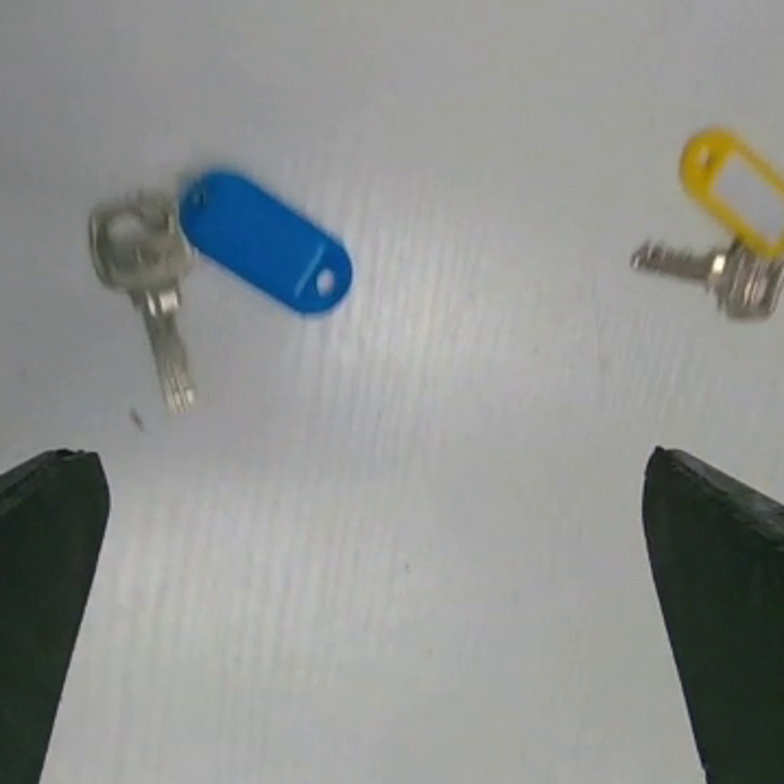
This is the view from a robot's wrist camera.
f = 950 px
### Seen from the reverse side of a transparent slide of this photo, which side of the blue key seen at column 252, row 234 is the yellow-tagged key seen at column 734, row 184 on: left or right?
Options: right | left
left

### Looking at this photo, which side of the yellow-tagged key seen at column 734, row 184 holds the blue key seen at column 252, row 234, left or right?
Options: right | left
left

